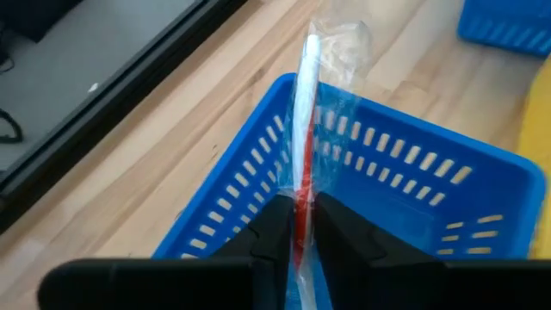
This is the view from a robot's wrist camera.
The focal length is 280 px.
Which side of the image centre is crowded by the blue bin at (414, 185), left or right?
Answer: Right
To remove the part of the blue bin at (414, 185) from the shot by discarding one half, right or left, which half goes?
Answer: Right
